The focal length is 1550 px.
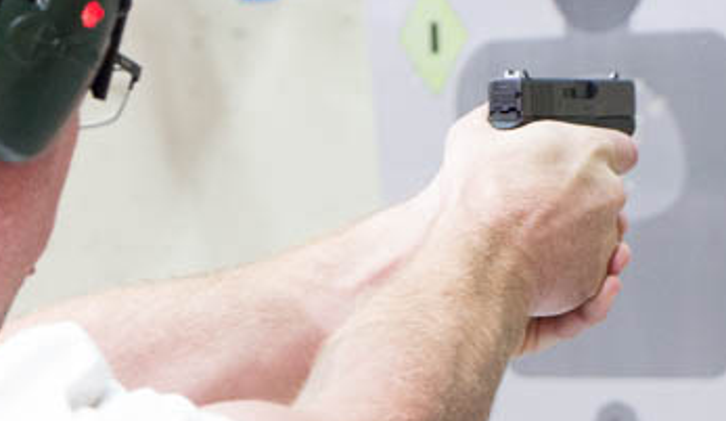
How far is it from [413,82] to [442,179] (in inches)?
25.9

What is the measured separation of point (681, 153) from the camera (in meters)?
1.88

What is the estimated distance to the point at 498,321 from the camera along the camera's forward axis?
104 centimetres

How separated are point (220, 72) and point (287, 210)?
24 centimetres

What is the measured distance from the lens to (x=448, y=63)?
1914mm

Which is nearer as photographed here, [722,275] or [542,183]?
[542,183]

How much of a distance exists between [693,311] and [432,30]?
18.3 inches

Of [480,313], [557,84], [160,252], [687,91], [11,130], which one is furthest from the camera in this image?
[160,252]

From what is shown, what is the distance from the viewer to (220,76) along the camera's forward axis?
94.1 inches

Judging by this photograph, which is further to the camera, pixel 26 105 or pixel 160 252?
pixel 160 252

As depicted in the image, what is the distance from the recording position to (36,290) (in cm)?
229

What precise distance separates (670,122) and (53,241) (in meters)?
0.93

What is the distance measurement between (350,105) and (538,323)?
1236 mm

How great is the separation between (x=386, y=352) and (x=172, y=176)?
1461 mm

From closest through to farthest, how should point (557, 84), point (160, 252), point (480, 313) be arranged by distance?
point (480, 313)
point (557, 84)
point (160, 252)

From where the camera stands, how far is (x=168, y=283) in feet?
4.26

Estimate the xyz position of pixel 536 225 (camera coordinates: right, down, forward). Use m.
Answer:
(0.13, 0.01, 1.14)

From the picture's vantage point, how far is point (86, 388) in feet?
2.45

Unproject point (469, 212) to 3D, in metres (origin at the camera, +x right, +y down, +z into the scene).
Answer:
(0.08, 0.00, 1.14)

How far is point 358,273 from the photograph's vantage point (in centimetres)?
133

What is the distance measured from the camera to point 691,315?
1.90 m

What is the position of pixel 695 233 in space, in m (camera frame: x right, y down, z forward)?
(0.40, 0.03, 1.89)

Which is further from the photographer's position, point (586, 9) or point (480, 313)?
point (586, 9)
